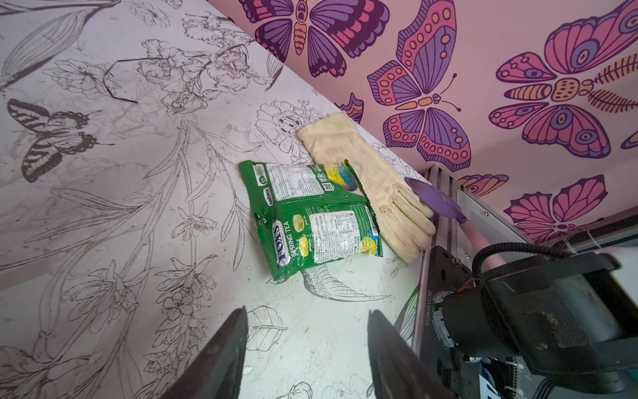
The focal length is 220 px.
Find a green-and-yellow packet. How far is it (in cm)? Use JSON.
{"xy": [310, 214], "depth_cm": 23.6}
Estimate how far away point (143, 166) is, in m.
0.23
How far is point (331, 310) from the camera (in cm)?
23.2
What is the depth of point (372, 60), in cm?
42.7
